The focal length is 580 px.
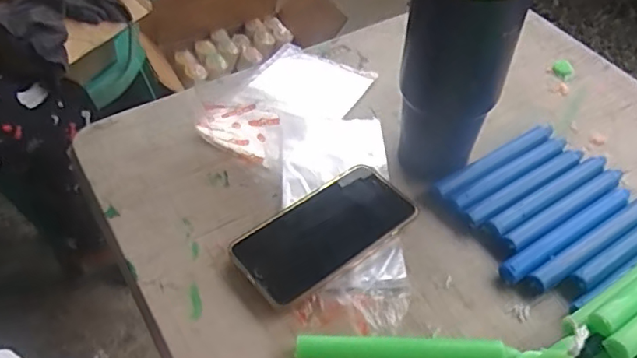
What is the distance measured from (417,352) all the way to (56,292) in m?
1.004

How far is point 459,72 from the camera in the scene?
0.460m

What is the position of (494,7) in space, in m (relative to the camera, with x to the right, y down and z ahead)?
(0.124, -0.121, 0.410)

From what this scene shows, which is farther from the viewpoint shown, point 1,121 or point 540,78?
point 1,121

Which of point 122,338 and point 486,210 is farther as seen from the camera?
point 122,338

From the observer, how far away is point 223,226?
1.679ft

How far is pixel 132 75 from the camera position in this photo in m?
1.142

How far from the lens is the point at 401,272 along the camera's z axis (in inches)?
18.81

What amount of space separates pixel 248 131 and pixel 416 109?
0.154 metres

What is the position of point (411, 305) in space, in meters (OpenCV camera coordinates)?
(0.075, 0.101, 0.466)

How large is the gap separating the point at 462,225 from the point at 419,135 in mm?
89

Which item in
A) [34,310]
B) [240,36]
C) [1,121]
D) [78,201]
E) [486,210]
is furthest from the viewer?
[240,36]

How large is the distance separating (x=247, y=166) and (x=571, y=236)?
0.982 feet

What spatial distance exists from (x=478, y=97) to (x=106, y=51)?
0.855 meters

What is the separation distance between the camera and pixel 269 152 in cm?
55.2

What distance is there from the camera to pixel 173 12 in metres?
1.414

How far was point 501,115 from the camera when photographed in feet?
2.026

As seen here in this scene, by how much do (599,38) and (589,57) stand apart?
54.76 inches

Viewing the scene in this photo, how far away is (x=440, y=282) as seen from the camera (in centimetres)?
48.8

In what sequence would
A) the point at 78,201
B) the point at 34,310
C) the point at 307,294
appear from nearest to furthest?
the point at 307,294
the point at 78,201
the point at 34,310

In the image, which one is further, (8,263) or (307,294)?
(8,263)

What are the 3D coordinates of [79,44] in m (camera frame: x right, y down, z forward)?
(-0.376, -0.211, 0.912)

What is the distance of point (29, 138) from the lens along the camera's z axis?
0.879 m
